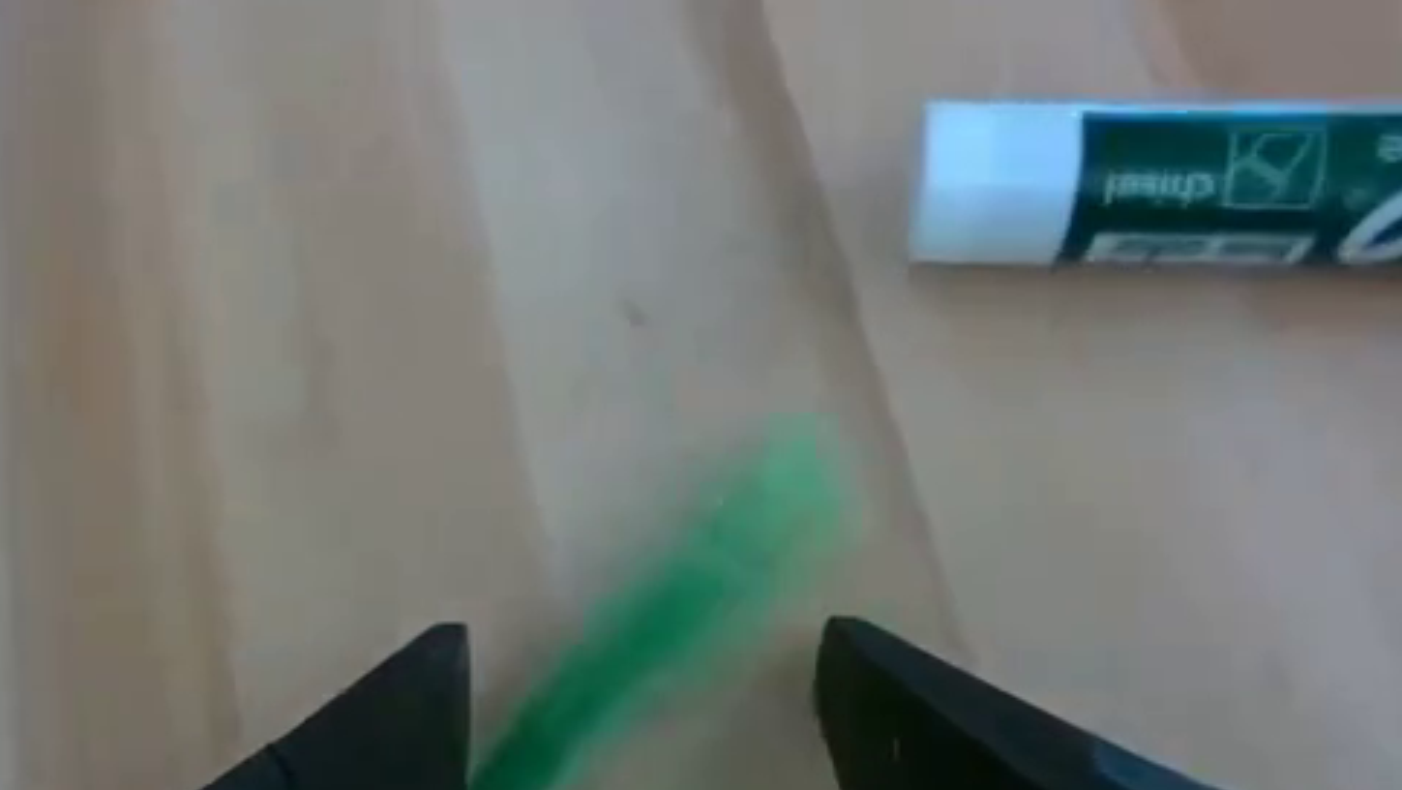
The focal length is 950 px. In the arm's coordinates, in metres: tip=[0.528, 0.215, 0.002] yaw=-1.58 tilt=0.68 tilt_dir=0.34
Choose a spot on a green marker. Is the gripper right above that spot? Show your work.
Green marker: pixel (637, 640)
Going straight down, the gripper lands at: (672, 669)
Gap right in the picture ≈ -0.004 m
Gap up in the picture ≈ 0.004 m
Picture right, in the arm's axes = (cos(yaw), sin(yaw)) = (cos(-1.58), sin(-1.58)) = (-0.009, -1.000)
Picture up, in the arm's axes = (-sin(yaw), cos(yaw)) = (1.000, -0.009)
Move = gap right × picture right + gap up × picture up = -0.004 × (-0.009, -1.000) + 0.004 × (1.000, -0.009) = (0.004, 0.004) m
Target = tip + move = (0.528, 0.215) + (0.004, 0.004) = (0.532, 0.219) m
Distance to move = √(0.004² + 0.004²) = 0.006 m
Lined up (within 0.02 m)? 0.006 < 0.02, so yes
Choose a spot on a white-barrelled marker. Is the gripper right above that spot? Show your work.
White-barrelled marker: pixel (1223, 187)
Going straight down, the gripper lands at: (672, 669)
Gap right in the picture ≈ 0.061 m
Gap up in the picture ≈ 0.047 m
Picture right, in the arm's axes = (cos(yaw), sin(yaw)) = (cos(-1.58), sin(-1.58)) = (-0.009, -1.000)
Picture up, in the arm's axes = (-sin(yaw), cos(yaw)) = (1.000, -0.009)
Move = gap right × picture right + gap up × picture up = 0.061 × (-0.009, -1.000) + 0.047 × (1.000, -0.009) = (0.046, -0.061) m
Target = tip + move = (0.528, 0.215) + (0.046, -0.061) = (0.574, 0.154) m
Distance to move = √(0.046² + (-0.061)²) = 0.076 m
Lined up (within 0.02 m)? 0.076 ≥ 0.02, so no
